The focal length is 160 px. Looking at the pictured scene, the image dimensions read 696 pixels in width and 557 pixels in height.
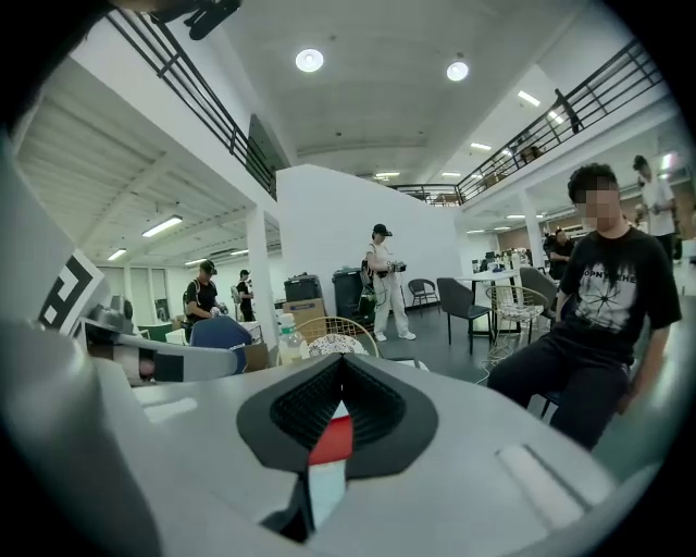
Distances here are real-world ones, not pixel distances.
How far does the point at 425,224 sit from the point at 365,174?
12.999ft

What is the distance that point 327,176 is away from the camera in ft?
10.537

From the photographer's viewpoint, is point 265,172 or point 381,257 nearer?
point 381,257

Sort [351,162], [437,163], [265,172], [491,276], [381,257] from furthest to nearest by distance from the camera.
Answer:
[351,162]
[437,163]
[265,172]
[381,257]
[491,276]

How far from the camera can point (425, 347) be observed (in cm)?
167.7

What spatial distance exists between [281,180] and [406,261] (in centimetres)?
322.7

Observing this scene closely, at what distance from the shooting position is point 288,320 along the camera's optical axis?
1.440ft

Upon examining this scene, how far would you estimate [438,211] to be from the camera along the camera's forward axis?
3.191 meters

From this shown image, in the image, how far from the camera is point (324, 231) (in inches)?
124.84

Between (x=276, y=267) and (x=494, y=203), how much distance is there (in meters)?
5.853

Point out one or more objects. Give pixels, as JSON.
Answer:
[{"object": "tray", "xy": [332, 442]}]

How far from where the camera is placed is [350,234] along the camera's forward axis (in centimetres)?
315.1

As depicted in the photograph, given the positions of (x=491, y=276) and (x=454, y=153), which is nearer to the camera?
(x=491, y=276)

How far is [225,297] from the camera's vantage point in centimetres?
431.5

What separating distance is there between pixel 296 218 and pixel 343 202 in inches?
39.58

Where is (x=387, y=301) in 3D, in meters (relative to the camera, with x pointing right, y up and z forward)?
(0.526, -0.343, 2.049)

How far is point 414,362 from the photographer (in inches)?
18.45

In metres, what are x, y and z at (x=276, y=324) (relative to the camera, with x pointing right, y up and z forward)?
(-1.155, -0.826, 2.556)
